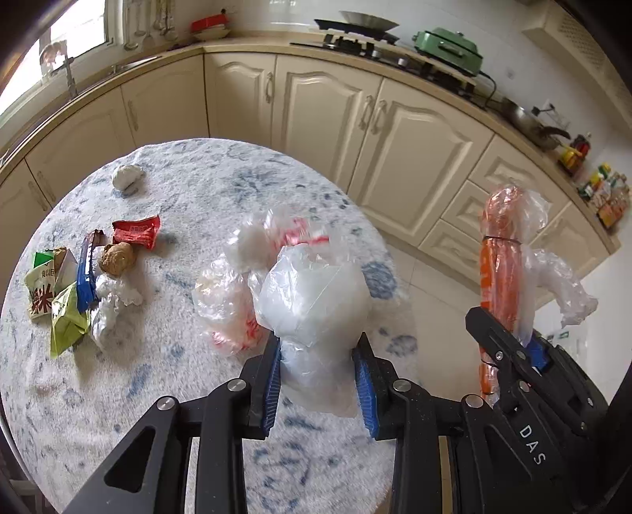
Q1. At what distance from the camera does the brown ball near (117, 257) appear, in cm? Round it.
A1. 18 cm

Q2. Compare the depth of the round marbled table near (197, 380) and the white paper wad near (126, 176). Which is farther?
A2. the white paper wad

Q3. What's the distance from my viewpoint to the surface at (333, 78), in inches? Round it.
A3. 25 in

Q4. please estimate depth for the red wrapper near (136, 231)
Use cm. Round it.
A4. 21 cm

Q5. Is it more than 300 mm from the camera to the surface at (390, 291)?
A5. no

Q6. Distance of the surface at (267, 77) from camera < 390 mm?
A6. no

